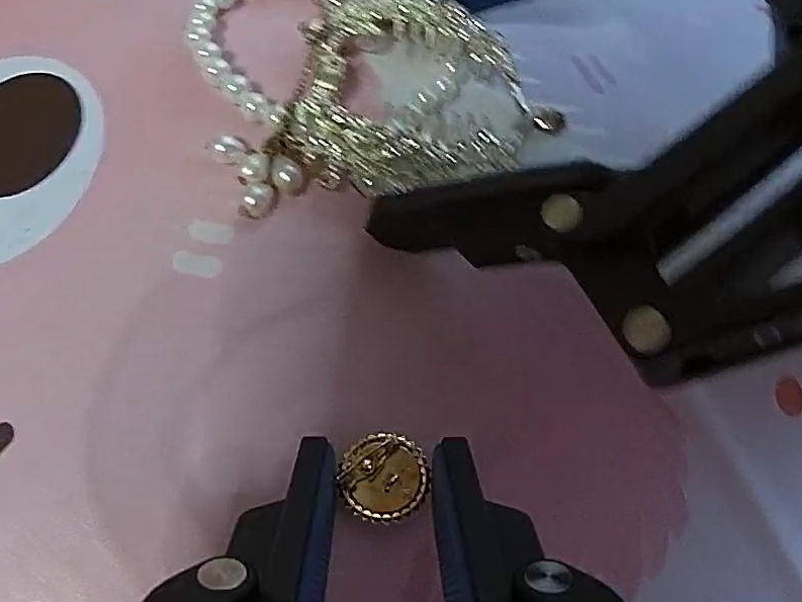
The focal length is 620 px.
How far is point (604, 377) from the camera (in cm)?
14.7
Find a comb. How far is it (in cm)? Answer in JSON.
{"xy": [411, 101], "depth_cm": 16.2}
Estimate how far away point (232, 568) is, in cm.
8.0
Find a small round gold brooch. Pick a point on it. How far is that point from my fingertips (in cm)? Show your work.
Where the fingertips would meet: pixel (371, 464), depth ≈ 13.1 cm
Small round gold brooch: pixel (385, 478), depth ≈ 12.8 cm
Forward = object depth − fingertip depth = 12.8 − 13.1 = -0.3 cm
Right of the fingertips ≈ 0.3 cm
Down from the fingertips ≈ 0.2 cm
Total distance = √(forward² + right² + down²) = √((-0.3)² + 0.3² + 0.2²) = 0.5 cm
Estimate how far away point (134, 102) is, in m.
0.155
